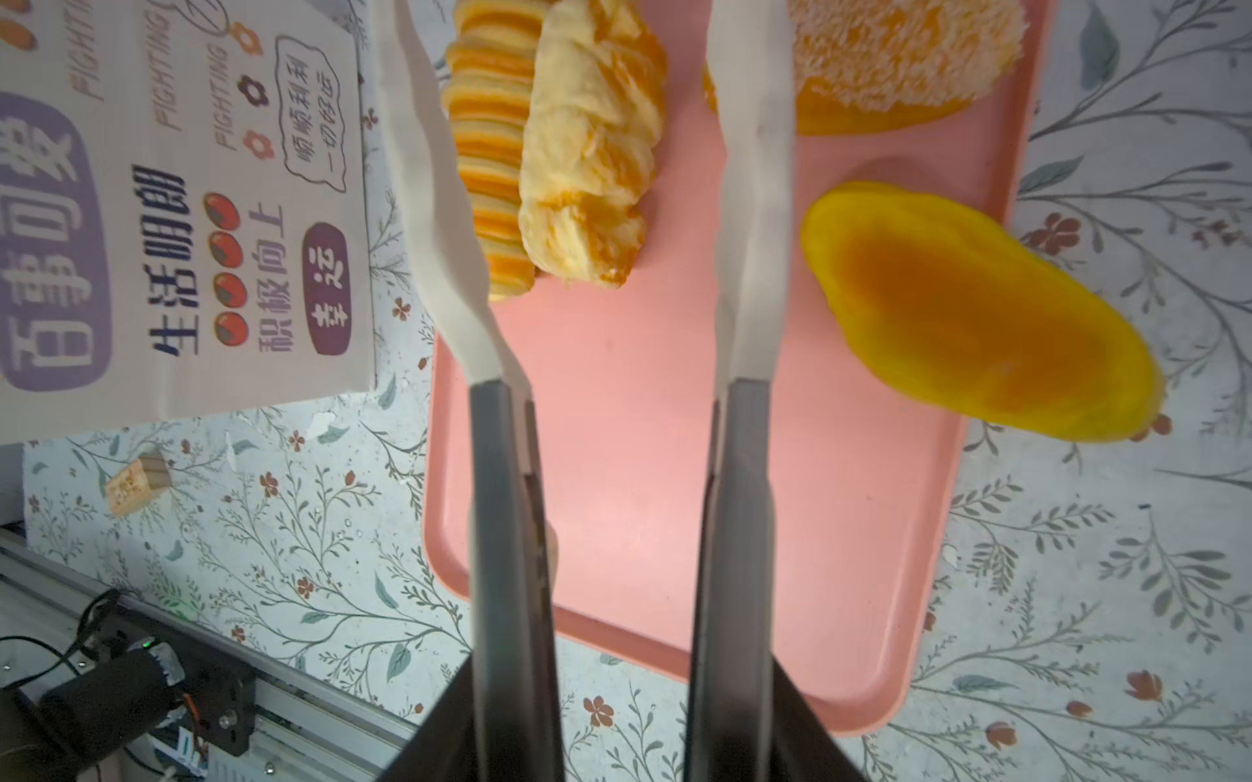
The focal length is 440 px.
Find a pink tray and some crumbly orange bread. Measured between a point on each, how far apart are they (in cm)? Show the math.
Pink tray: pixel (615, 351), depth ≈ 23.7 cm
Crumbly orange bread: pixel (597, 96), depth ≈ 17.2 cm
Offset in the image plane ≈ 9.0 cm
Depth offset = 23.7 − 17.2 = 6.5 cm
Total distance = √(offset in the image plane² + depth offset²) = √(9.0² + 6.5²) = 11.1 cm
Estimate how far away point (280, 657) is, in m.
0.342
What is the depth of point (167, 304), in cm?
18.3
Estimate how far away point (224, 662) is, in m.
0.349
